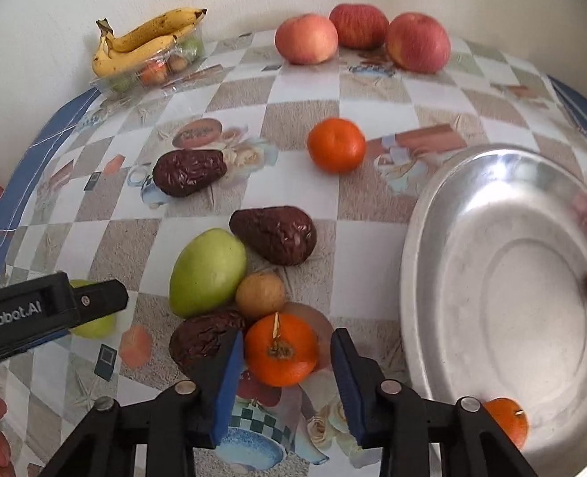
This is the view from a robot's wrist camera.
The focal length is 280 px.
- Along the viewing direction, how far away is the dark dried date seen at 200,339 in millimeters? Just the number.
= 120
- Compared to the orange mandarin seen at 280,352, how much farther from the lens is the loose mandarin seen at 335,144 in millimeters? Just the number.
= 54
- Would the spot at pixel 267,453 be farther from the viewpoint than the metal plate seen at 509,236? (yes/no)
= no
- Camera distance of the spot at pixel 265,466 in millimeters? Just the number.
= 108
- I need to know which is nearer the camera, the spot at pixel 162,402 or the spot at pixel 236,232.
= spot at pixel 162,402
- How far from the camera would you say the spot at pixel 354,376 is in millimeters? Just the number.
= 81
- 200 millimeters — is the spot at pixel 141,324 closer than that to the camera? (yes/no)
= yes
